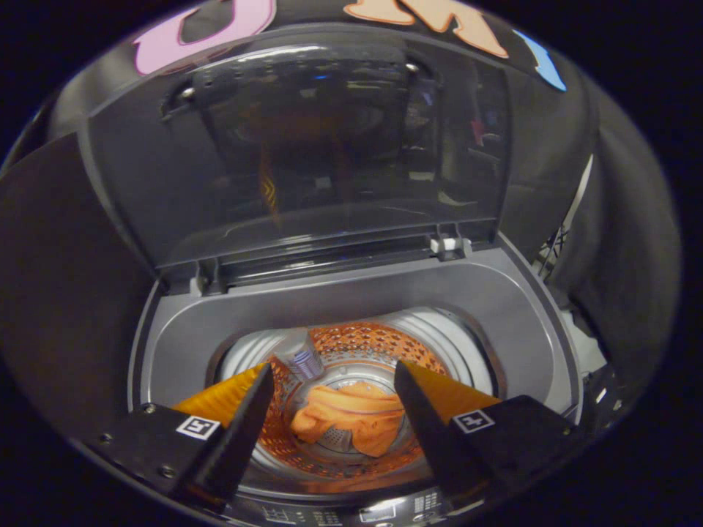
**Question:** Estimate depth: the spot at (514, 209).
**Answer:** Estimated at 51.7 centimeters.

**Question:** Estimate depth: the spot at (534, 192).
**Answer:** Estimated at 47.6 centimeters.

**Question:** Estimate depth: the spot at (485, 200).
**Answer:** Estimated at 24.2 centimeters.

**Question:** Estimate depth: the spot at (336, 197).
**Answer:** Estimated at 22.1 centimeters.

**Question:** Estimate depth: the spot at (384, 179).
**Answer:** Estimated at 21.4 centimeters.

**Question:** Estimate depth: the spot at (526, 207).
**Answer:** Estimated at 51.4 centimeters.

**Question:** depth of the spot at (314, 207)
**Answer:** Roughly 22.5 centimeters.

